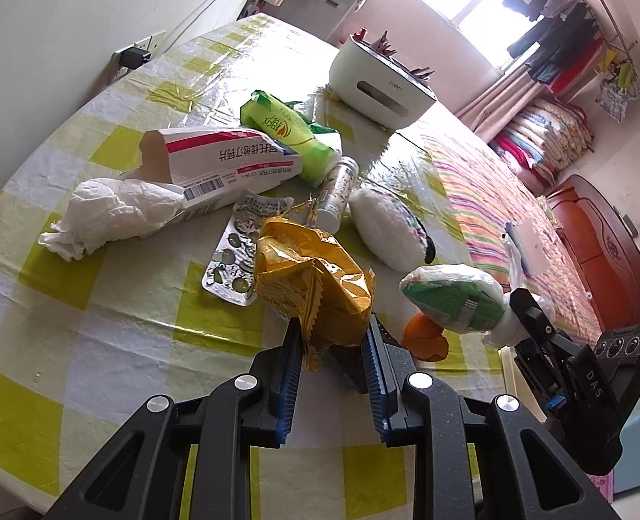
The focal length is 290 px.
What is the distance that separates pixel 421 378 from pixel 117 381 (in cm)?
14.9

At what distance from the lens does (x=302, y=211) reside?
0.853 ft

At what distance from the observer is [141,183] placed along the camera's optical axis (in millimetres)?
149

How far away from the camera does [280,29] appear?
66.1 centimetres

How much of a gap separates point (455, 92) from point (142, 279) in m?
3.212

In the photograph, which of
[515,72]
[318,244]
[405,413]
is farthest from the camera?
[515,72]

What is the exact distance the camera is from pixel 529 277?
22.66 inches

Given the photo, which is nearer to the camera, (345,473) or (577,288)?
(345,473)

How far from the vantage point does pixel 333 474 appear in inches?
5.95

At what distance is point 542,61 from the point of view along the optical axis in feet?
5.038

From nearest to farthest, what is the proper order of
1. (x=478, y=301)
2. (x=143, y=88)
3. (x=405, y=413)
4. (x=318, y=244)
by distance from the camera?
(x=405, y=413), (x=318, y=244), (x=478, y=301), (x=143, y=88)

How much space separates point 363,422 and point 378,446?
0.076ft

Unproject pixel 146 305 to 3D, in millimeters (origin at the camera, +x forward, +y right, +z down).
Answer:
(152, -105, 28)

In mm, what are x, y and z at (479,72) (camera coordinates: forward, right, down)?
(2178, 1601, -1911)

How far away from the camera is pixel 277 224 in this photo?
12.4cm

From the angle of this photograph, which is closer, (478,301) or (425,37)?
(478,301)

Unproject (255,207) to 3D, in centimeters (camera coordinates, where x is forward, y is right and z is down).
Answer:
(22.8, -5.2, -4.2)

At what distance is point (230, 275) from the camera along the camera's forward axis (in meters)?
0.191

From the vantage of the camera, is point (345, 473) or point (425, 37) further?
point (425, 37)

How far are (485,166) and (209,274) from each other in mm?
1185

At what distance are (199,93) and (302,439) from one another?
0.366m

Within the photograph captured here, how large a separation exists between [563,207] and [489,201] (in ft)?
6.999

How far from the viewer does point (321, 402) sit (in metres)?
0.179
